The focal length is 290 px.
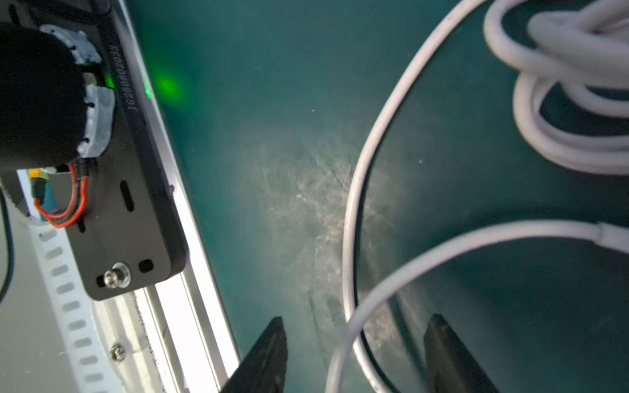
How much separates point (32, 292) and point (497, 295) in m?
0.277

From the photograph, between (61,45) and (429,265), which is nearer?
(429,265)

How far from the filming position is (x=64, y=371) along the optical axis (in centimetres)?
21.7

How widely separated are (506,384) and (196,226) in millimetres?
153

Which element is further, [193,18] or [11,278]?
[11,278]

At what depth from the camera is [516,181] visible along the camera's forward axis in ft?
0.313

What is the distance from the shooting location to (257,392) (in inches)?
2.71

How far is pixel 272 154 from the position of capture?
0.134 meters

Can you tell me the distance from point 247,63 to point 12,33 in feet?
0.285

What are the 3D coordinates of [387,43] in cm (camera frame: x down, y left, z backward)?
(-5.6, -2.9, -10.6)

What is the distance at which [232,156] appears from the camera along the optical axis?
0.143 metres

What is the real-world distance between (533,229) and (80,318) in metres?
0.251

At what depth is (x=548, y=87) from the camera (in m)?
0.083

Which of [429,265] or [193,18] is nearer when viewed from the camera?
[429,265]

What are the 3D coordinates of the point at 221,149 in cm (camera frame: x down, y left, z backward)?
(-2.2, 4.4, -14.4)

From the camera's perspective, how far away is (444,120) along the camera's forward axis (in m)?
0.102

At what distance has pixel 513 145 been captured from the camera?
9.4 cm
